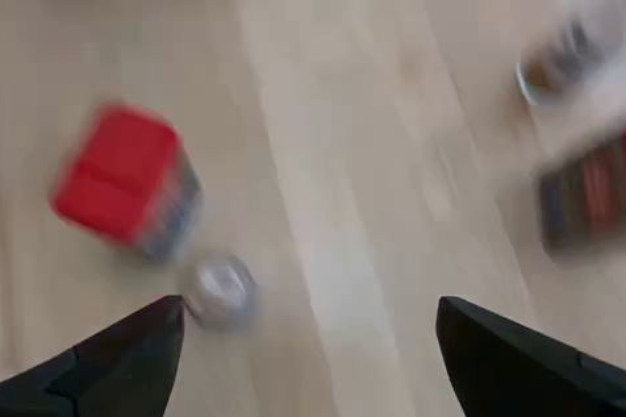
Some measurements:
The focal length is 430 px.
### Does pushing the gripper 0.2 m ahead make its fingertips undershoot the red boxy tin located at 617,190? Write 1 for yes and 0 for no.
0

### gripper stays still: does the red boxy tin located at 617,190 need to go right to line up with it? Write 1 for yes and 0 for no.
0

